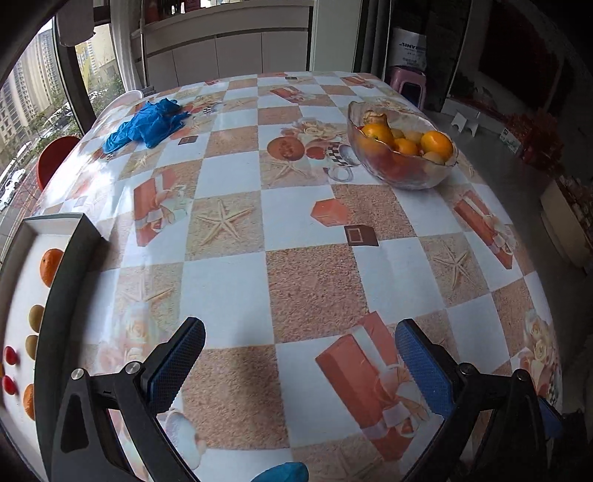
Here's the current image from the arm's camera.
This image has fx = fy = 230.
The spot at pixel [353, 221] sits 18.4cm from the camera.
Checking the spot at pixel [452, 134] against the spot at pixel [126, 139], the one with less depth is the spot at pixel [126, 139].
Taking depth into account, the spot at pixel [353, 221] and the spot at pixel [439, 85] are 230.1cm apart.
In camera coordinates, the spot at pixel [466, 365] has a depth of 6.1cm.
